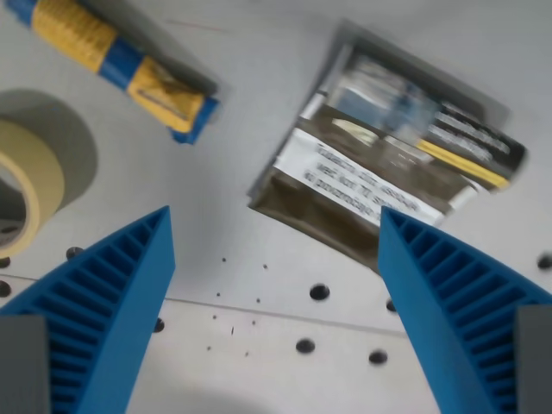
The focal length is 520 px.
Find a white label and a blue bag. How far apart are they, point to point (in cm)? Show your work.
White label: at (345, 179), depth ≈ 40.8 cm
Blue bag: at (121, 60), depth ≈ 34.3 cm
Difference across the image ≈ 17.2 cm
Depth difference = 40.8 − 34.3 = 6.5 cm
Straight-line distance = √(difference across the image² + depth difference²) = √(17.2² + 6.5²) = 18.4 cm
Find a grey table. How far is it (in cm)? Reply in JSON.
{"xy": [259, 285], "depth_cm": 45.6}
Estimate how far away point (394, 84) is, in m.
0.352
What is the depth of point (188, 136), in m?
0.370
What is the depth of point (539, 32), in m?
0.368
